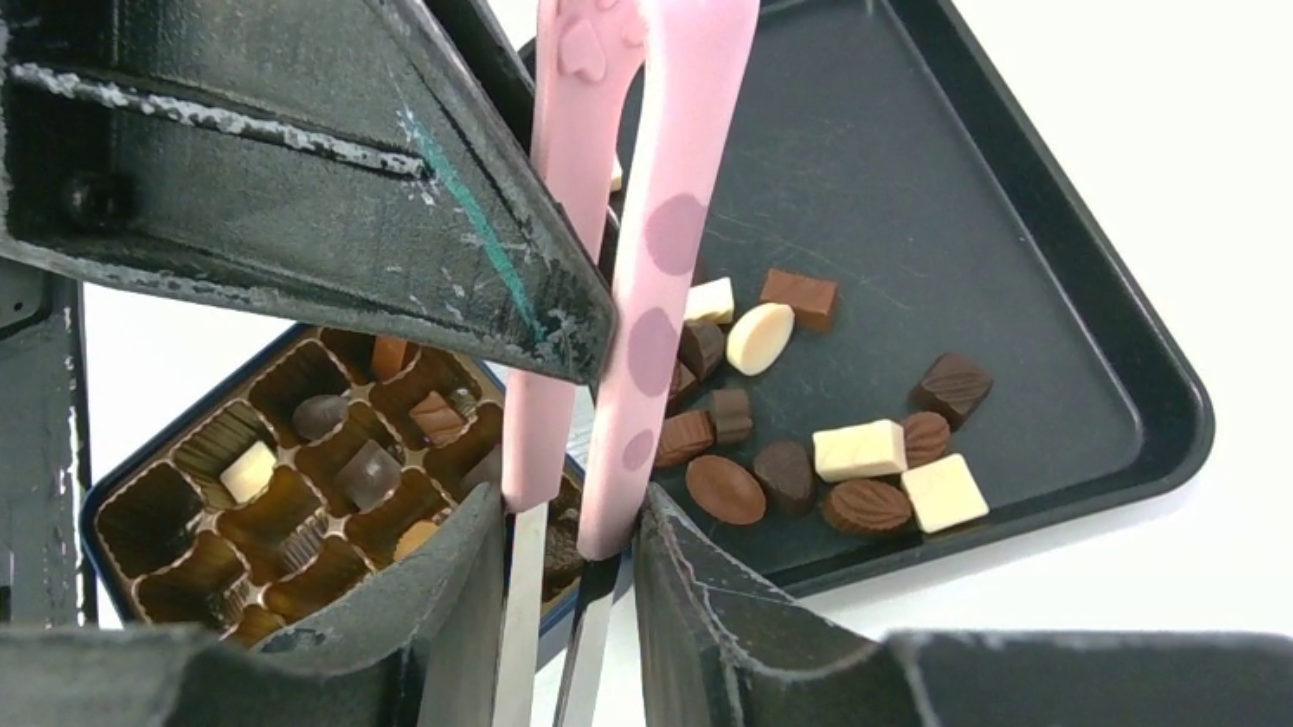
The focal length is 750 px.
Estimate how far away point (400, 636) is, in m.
0.075
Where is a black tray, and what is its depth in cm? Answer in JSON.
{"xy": [894, 186], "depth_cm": 38.5}
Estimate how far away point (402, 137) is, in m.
0.097
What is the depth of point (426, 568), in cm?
9.8
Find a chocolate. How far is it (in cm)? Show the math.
Position in the image: (954, 385)
Edges: (927, 370), (976, 409)
Size in the image = sqrt((976 - 927)**2 + (409 - 370)**2) = 63 px
Physical size ~ 2.6 cm
Depth = focal length * physical size / size in the image = 750 * 2.6 / 63 = 31.0 cm
